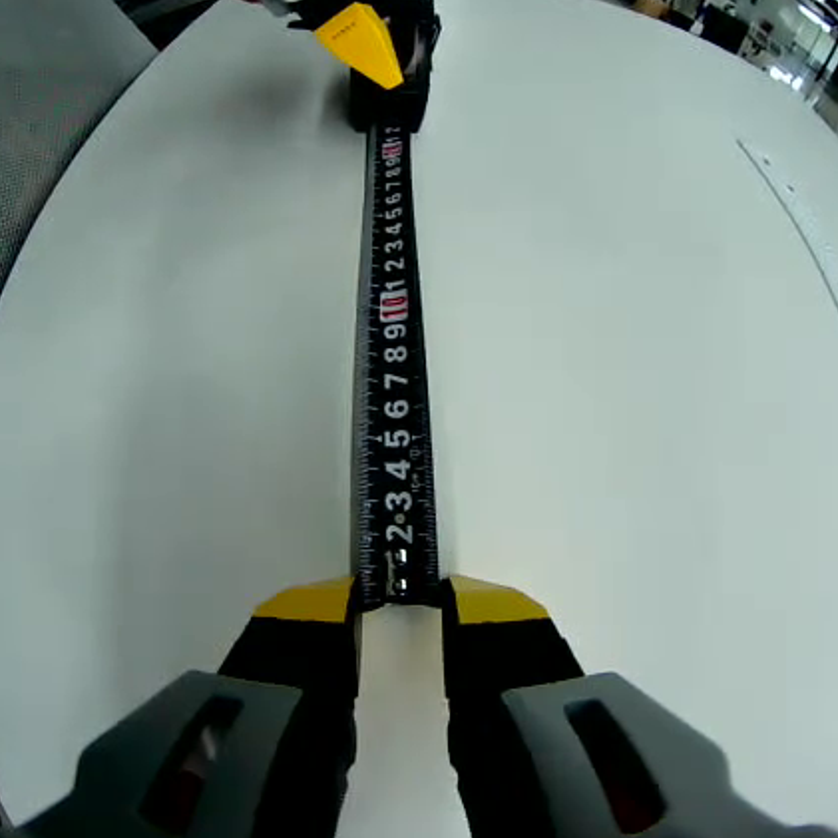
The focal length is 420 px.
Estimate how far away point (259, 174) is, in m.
0.20
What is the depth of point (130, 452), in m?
0.14
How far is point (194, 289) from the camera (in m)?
0.17
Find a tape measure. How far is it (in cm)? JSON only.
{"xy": [397, 534], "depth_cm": 11.5}
